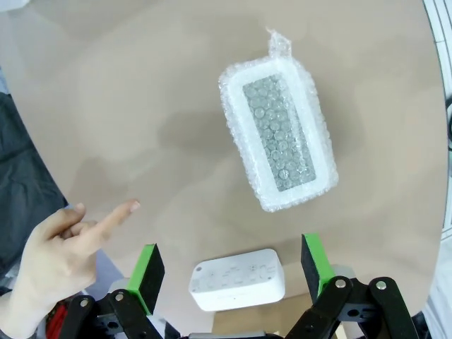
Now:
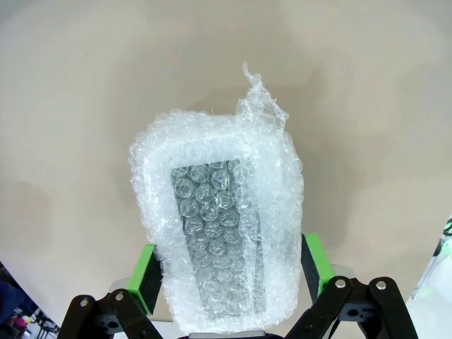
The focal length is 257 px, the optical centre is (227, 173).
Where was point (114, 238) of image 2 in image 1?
[202, 170]
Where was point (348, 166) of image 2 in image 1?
[346, 83]
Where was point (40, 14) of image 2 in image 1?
[134, 27]
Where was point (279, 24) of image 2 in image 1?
[280, 9]
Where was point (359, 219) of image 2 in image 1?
[369, 122]
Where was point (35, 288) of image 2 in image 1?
[126, 253]
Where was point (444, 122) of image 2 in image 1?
[405, 42]
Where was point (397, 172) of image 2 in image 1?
[383, 83]
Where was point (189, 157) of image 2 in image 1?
[250, 77]
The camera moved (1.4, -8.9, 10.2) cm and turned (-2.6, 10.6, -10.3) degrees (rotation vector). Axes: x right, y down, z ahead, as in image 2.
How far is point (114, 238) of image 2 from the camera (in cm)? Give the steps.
Same point in image 1: (202, 170)
Lens distortion: too large to triangulate
Depth by eye ≈ 21.5 cm
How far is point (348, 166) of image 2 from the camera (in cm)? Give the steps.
Same point in image 1: (346, 83)
Lens distortion: too large to triangulate
Depth by eye ≈ 17.7 cm
